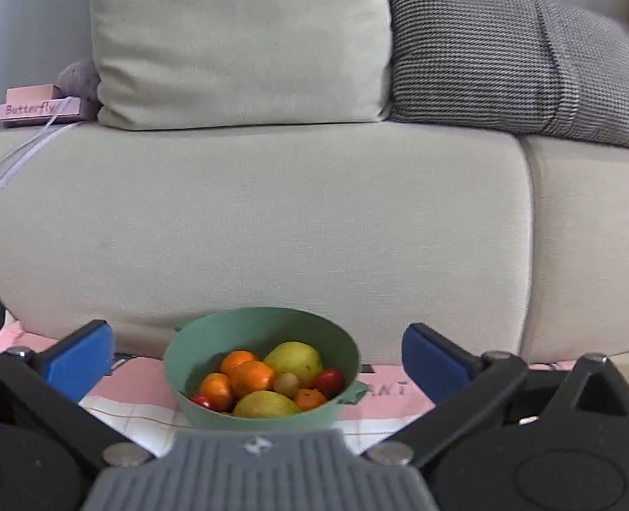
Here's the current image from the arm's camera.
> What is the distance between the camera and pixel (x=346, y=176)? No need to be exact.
It's about 55 centimeters away.
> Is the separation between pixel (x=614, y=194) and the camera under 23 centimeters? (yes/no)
No
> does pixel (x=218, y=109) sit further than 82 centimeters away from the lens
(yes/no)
No
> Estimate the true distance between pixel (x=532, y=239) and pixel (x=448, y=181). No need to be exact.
Just about 14 centimeters.
